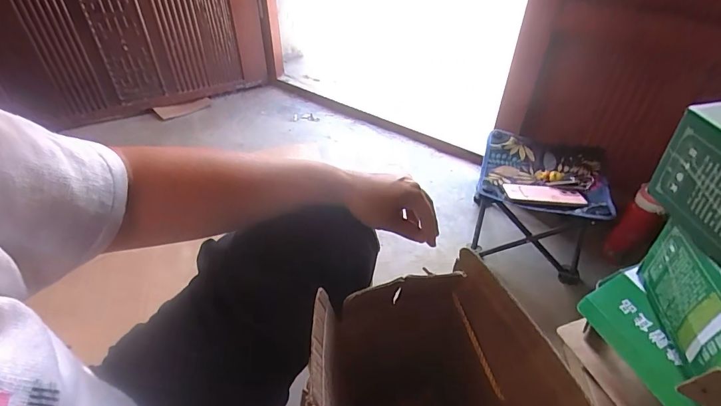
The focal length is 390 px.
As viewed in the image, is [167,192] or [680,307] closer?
[167,192]

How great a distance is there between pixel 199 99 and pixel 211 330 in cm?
120.5

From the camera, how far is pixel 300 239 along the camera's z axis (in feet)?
1.373

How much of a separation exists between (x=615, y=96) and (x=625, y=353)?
66.4 centimetres

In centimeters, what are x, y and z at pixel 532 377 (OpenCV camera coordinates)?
(15.4, 15.5, 35.1)

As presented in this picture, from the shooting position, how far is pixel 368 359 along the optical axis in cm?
53.1

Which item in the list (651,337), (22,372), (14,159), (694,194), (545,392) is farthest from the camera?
(651,337)

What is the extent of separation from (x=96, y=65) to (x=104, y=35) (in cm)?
13.2

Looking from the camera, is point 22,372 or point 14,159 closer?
point 22,372

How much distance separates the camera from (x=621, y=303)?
613 millimetres

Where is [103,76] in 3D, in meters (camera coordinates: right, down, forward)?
(-0.846, -0.415, 1.292)

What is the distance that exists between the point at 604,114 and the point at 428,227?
0.816 m

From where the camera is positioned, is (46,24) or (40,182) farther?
(46,24)

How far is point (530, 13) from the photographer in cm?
94.4

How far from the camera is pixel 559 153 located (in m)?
0.968

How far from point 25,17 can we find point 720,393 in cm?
176.7

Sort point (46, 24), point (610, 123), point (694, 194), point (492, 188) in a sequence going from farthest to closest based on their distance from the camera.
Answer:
point (46, 24) → point (610, 123) → point (492, 188) → point (694, 194)

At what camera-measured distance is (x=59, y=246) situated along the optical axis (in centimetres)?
26.5

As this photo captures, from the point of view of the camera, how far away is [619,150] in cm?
101.5

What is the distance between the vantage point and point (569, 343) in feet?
2.206

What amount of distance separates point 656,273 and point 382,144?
87.4 cm

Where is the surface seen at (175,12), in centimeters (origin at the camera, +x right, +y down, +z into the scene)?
(-60.2, -62.2, 128.2)

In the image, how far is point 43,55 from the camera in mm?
1267
